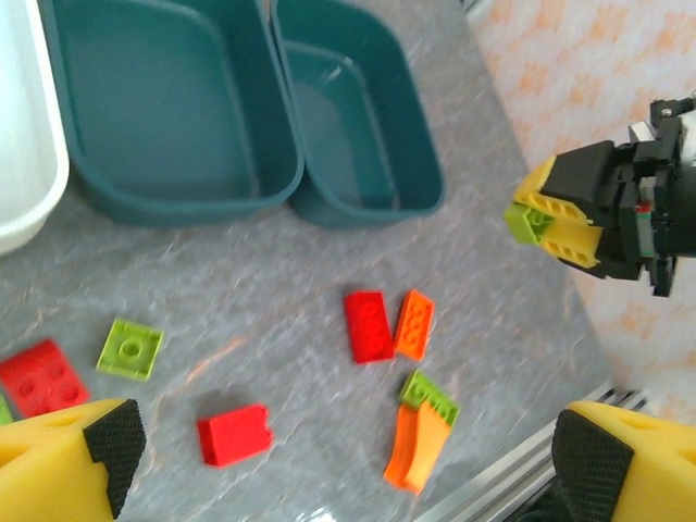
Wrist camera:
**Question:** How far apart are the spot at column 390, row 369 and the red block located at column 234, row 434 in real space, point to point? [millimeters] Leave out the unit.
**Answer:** 172

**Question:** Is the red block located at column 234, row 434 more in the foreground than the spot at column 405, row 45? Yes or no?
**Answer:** yes

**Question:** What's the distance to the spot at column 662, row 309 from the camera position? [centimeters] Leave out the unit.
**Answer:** 60.7

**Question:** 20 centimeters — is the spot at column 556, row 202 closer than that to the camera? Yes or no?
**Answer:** no

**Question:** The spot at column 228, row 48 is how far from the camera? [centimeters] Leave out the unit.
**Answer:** 41.1

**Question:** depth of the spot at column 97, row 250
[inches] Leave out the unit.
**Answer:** 11.9

